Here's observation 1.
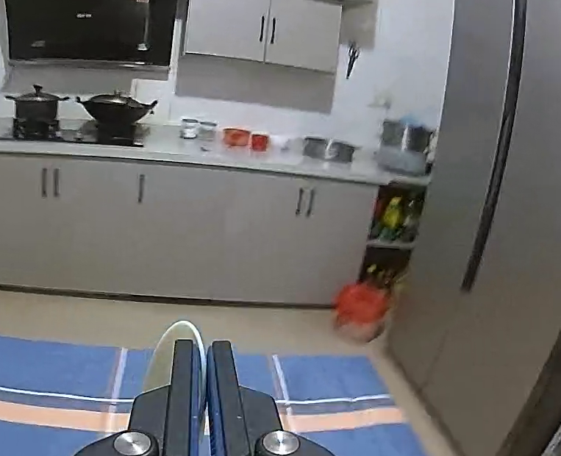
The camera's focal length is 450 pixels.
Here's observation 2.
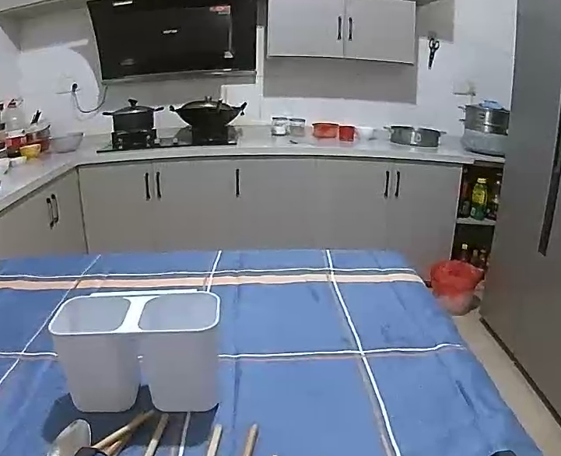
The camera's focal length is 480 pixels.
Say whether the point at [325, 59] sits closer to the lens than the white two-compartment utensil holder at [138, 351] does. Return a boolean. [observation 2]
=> False
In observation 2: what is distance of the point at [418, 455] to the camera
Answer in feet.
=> 1.2ft.
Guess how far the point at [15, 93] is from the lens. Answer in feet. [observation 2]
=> 8.3ft.
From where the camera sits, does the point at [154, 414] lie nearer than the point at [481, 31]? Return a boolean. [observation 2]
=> True
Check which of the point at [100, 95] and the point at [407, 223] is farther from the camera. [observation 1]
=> The point at [407, 223].
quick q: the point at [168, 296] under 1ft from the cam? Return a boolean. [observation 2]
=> False
